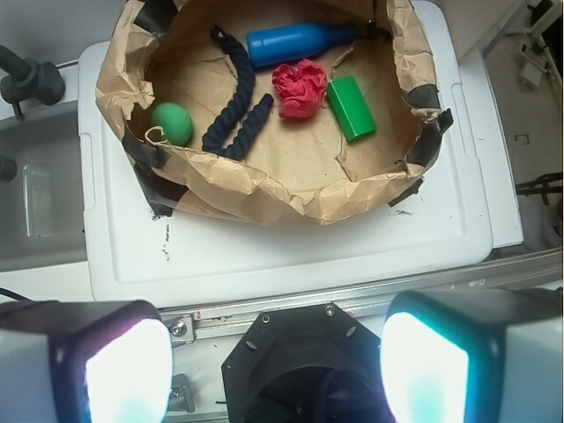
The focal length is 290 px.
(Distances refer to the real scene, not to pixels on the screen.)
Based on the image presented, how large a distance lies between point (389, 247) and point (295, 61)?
21.4 cm

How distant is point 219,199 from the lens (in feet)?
0.636

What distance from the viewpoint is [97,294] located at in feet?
0.955

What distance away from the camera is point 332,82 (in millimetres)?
280

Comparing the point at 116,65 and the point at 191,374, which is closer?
the point at 116,65

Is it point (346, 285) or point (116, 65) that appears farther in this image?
point (346, 285)

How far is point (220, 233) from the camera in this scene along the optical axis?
0.962ft

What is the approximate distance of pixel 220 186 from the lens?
0.596ft

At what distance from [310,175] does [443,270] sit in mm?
167

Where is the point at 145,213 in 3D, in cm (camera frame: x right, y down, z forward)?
(-12.6, -0.2, 29.7)

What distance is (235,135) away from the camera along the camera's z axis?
293mm

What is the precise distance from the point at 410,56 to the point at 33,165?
1.293 ft

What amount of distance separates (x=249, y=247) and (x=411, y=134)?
0.196 metres

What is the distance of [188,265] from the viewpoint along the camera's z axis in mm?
291

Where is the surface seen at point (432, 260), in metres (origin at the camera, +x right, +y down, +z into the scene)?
(0.167, 0.045, 0.289)

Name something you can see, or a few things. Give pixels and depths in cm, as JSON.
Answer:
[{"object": "red wad", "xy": [299, 88], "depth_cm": 26.1}]

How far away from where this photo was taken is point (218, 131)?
0.279m

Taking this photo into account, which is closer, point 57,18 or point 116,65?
point 116,65
